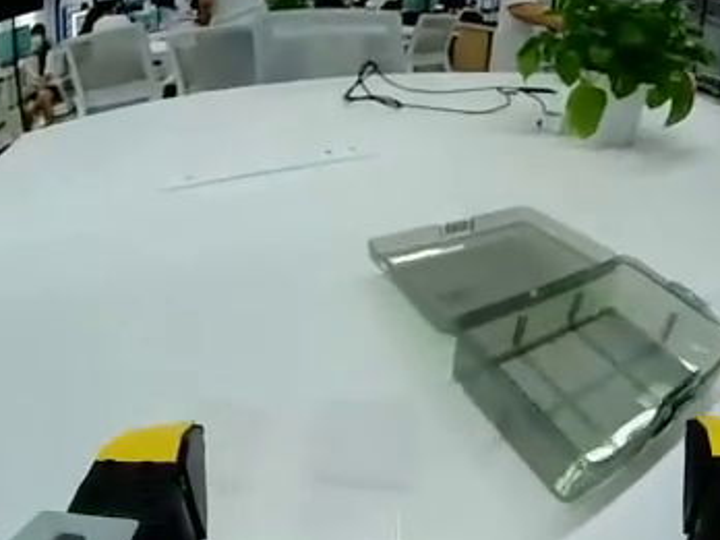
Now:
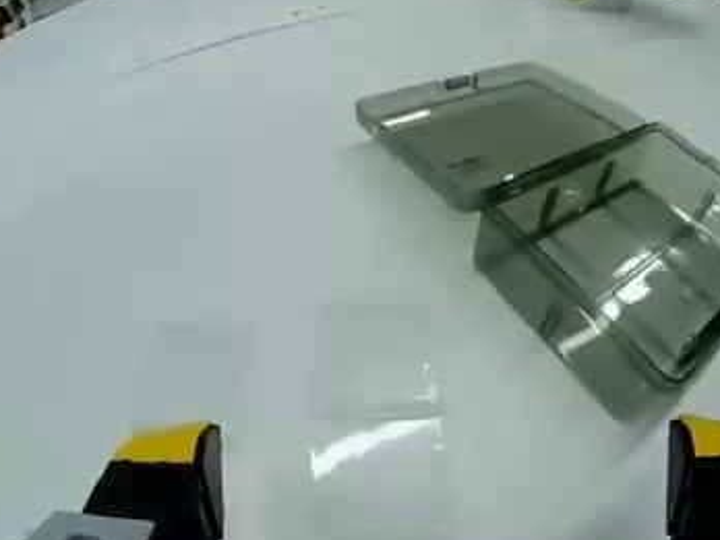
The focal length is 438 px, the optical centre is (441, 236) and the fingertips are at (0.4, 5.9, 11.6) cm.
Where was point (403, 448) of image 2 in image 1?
[377, 517]
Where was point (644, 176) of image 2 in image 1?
[617, 304]
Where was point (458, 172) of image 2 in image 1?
[444, 302]
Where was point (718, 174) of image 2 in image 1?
[678, 297]
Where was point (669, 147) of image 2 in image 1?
[637, 277]
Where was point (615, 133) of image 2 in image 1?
[587, 266]
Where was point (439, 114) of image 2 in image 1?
[439, 253]
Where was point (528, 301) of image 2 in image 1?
[495, 408]
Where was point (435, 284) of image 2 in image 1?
[417, 393]
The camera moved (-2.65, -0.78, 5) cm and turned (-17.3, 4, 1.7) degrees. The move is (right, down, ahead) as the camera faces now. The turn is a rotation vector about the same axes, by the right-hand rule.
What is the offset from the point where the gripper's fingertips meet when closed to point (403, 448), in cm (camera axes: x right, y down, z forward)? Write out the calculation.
Match in image 1: (377, 517)
Lens distortion: too large to triangulate
Depth by eye ≈ 15.4 cm
Right of the camera ≈ -1.5 cm
Down from the camera ≈ 8.2 cm
Offset = (right, down, depth) − fingertips = (-1.5, 8.2, 15.4) − (0.4, 5.9, 11.6) = (-1.9, 2.3, 3.8) cm
Between the fingers? no
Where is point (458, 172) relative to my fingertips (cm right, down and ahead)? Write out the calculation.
Match in image 1: (444, 302)
Lens distortion: small
With the camera's turn undone = (444, 302) rotated by (17.3, -4, -1.7) degrees = (413, 169)
Shift in x = 413 − 458 = -45 px
Pixels from centre = 413 − 441 = -28 px
Depth = (focal length × move right − pixels from centre × move ahead) / shift = (438 × (-2.65) − (-28) × 5) / (-45) = (-1160.7 − (-140)) / (-45) = -1020.7 / (-45) = 22.7 cm
Right of the camera = (x − centre x) × depth / focal length = (458 − 441) × 22.7 / 438 = 0.9 cm
Down from the camera = (y − centre y) × depth / focal length = (172 − 236) × 22.7 / 438 = -3.3 cm
Offset = (right, down, depth) − fingertips = (0.9, -3.3, 22.7) − (0.4, 5.9, 11.6) = (0.5, -9.2, 11.1) cm
Between the fingers? no
